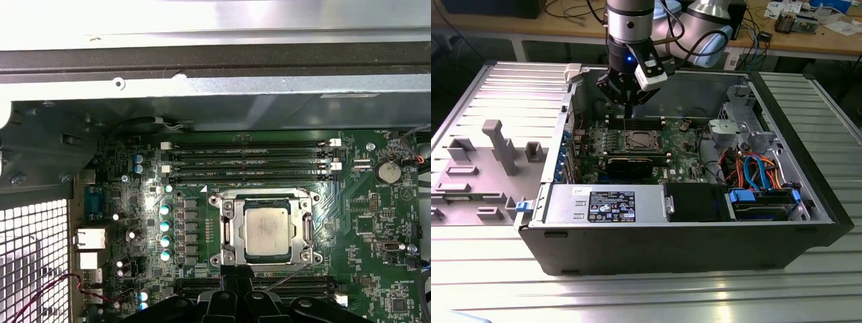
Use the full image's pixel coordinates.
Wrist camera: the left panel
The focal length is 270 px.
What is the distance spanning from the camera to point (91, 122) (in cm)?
18.5

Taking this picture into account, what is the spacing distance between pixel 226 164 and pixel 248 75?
150 mm

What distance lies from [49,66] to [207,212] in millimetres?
177

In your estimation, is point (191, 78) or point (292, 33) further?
point (292, 33)

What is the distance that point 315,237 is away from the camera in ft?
0.80

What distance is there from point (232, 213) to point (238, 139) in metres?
0.07

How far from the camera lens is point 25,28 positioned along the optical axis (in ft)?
0.90

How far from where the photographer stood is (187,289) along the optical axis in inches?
9.50

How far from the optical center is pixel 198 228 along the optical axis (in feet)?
0.81

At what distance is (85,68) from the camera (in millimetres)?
98

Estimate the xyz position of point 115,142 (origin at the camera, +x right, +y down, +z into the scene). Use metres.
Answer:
(-0.094, -0.021, 0.249)

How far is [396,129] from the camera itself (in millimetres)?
238

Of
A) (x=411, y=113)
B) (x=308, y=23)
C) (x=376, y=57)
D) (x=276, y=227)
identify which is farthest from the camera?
(x=308, y=23)

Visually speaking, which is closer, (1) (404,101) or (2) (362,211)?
(1) (404,101)

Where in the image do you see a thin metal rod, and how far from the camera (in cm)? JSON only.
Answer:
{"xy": [289, 277], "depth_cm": 24.1}

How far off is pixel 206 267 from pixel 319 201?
0.12m

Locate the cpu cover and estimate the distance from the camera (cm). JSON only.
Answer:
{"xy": [229, 232], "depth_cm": 24.0}

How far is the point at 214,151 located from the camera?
9.67 inches

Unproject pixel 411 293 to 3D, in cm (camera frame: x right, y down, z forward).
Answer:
(18.0, 11.9, 24.3)
